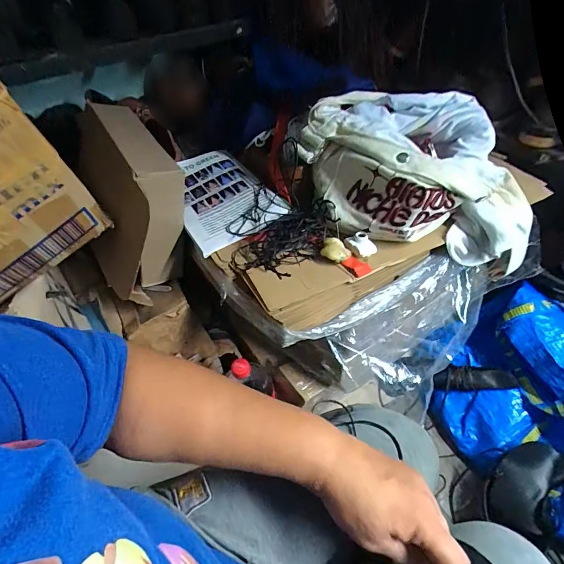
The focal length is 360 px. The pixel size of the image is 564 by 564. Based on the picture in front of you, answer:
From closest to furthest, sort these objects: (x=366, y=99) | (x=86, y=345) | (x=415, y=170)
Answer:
(x=86, y=345)
(x=415, y=170)
(x=366, y=99)

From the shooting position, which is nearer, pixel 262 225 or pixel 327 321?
pixel 327 321

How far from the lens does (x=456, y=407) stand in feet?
2.53

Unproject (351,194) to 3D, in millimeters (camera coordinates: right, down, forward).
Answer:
(100, -127, 520)

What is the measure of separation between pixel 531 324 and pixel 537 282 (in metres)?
0.10

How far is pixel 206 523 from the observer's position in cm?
30.7

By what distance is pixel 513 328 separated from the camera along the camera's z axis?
0.72 m

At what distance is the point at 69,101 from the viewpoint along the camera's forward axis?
781 mm

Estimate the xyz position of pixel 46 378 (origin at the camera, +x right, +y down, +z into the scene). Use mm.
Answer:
(-151, 62, 229)

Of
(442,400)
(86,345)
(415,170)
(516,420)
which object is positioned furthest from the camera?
(442,400)

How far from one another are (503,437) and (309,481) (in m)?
0.61

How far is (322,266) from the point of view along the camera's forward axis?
1.684 ft

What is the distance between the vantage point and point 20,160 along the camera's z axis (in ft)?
1.20

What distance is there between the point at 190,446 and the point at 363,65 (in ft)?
2.58

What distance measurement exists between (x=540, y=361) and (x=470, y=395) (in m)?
0.15

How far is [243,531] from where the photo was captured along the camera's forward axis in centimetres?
30.9

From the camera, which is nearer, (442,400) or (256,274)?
(256,274)

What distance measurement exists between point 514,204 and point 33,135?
0.69 metres

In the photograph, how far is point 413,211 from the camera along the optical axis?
475mm

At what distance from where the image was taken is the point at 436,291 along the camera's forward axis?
21.72 inches

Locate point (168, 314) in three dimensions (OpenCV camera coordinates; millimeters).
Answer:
(-183, 53, 578)

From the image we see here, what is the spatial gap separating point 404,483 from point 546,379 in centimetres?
55.9

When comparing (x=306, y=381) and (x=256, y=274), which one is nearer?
(x=256, y=274)
